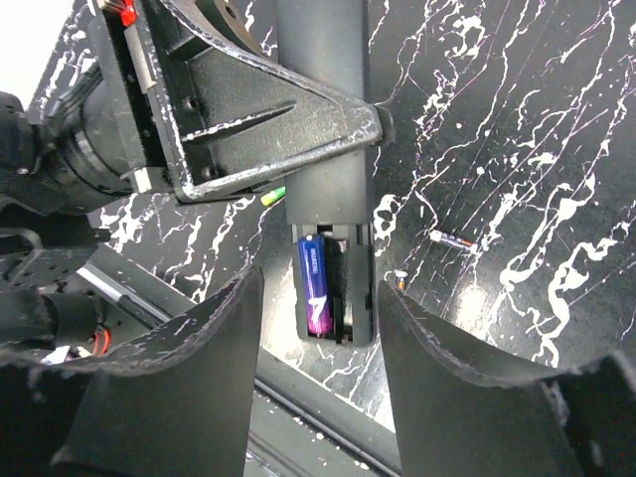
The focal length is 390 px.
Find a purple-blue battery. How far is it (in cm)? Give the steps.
Location: (312, 243)
Edges: (310, 235), (321, 334)
Size in pixels = √((321 − 310)² + (334 − 235)²) = 100 px
Actual size ≈ 4.4 cm
Distance from the camera = focal length × actual size ÷ size in pixels = 390 × 4.4 ÷ 100 = 17.2 cm
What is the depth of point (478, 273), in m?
0.356
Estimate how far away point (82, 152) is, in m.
0.191
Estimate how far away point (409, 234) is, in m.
0.378
